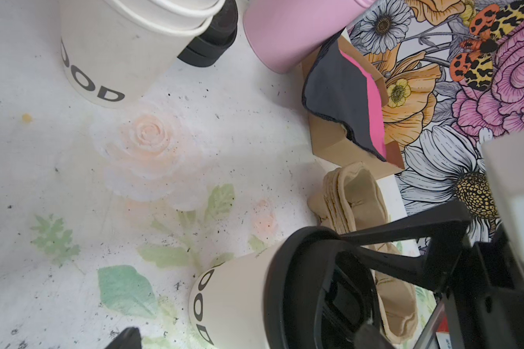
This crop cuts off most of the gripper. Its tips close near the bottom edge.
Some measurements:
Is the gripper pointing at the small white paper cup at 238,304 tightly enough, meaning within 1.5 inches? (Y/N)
N.
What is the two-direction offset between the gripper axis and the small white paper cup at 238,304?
0.3 inches to the left, then 1.9 inches down.
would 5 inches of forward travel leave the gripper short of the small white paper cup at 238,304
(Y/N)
N.
